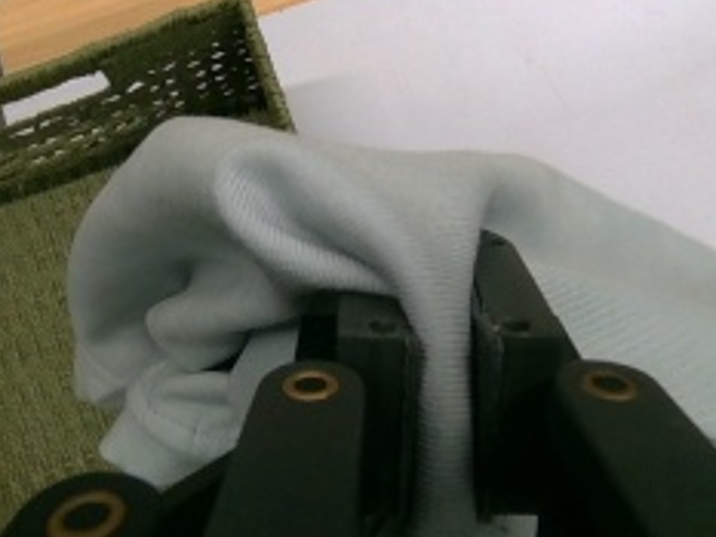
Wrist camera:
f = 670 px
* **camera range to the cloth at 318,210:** 9cm
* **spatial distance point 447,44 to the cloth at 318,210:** 40cm
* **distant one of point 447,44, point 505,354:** Point 447,44
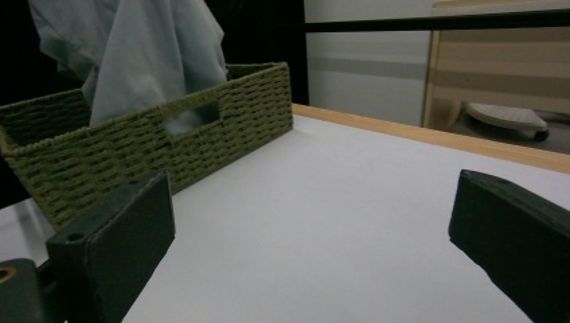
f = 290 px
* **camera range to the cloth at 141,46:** 34cm
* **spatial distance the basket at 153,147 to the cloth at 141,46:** 12cm
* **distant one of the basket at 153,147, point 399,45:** Point 399,45
